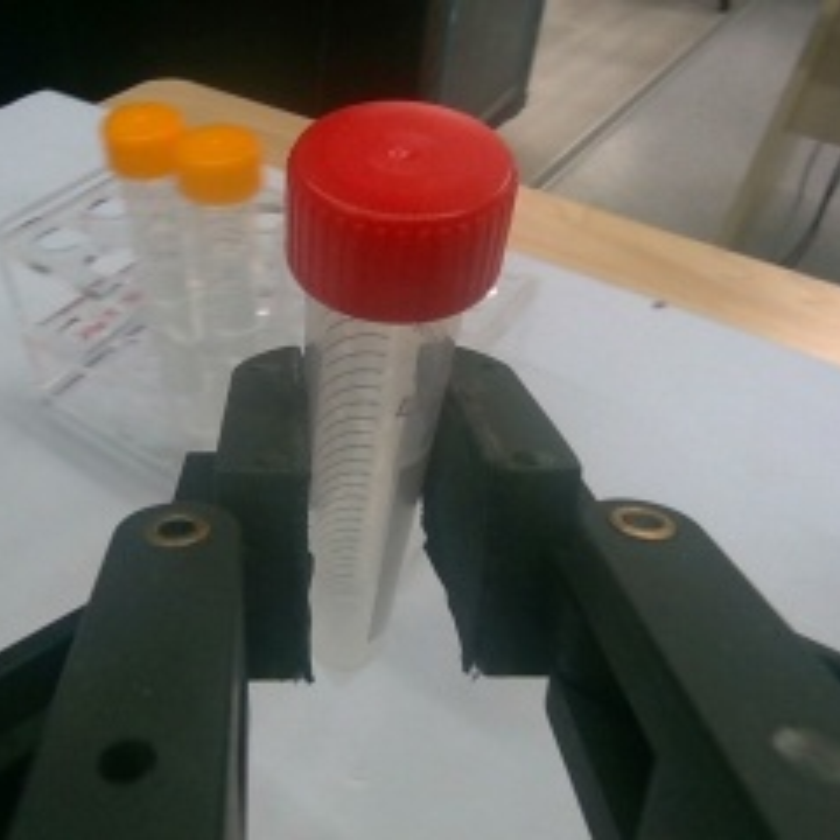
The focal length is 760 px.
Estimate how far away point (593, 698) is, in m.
0.07
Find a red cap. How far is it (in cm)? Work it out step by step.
Location: (400, 173)
Endpoints: (288, 211), (509, 211)
Size in pixels = 509 − 288 = 221 px
Real size ≈ 1.8 cm
Depth = focal length × real size ÷ size in pixels = 760 × 1.8 ÷ 221 = 6.2 cm
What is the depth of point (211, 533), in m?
0.07
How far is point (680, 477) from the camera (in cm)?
26.9
